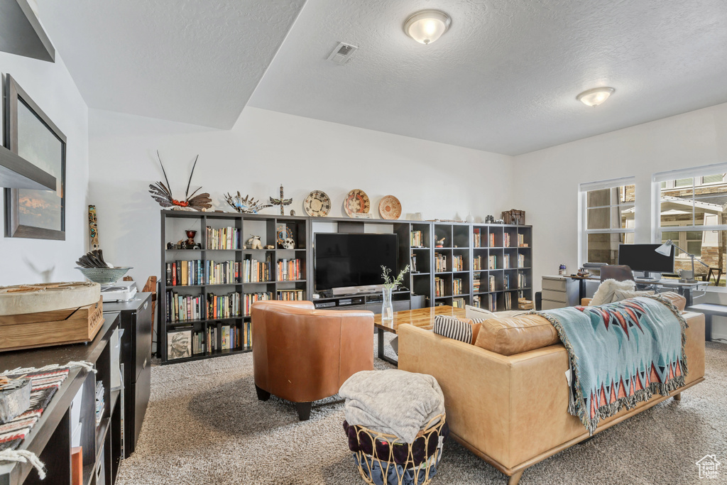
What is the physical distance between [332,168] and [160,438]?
3399 millimetres

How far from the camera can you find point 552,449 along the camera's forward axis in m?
1.67

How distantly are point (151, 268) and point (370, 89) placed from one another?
114 inches

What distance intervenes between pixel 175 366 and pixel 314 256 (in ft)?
5.89

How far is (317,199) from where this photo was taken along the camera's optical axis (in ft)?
14.4

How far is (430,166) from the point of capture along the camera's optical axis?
5430 mm

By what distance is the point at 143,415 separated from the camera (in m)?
2.19

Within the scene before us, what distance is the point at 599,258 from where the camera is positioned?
5.36 m

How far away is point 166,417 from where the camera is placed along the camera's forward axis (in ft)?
7.46

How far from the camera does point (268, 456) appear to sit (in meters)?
1.87

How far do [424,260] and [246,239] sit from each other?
2.49 m

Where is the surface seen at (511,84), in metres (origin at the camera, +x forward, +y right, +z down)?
(3.47, 1.47, -1.57)

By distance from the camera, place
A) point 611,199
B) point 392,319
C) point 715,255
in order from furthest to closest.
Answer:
point 611,199 > point 715,255 > point 392,319

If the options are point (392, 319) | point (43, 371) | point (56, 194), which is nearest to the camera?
point (43, 371)

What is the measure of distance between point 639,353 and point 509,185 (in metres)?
4.83

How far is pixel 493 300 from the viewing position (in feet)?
18.8

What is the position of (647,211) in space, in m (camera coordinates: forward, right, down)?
(4.69, 3.81, -0.42)

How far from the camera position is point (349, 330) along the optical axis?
2.31m

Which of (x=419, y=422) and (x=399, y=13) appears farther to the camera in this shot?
(x=399, y=13)

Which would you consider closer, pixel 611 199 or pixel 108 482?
pixel 108 482

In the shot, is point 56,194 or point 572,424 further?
point 56,194

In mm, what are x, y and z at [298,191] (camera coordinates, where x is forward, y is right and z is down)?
(4332, -807, -635)

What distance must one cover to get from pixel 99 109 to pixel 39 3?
175 centimetres
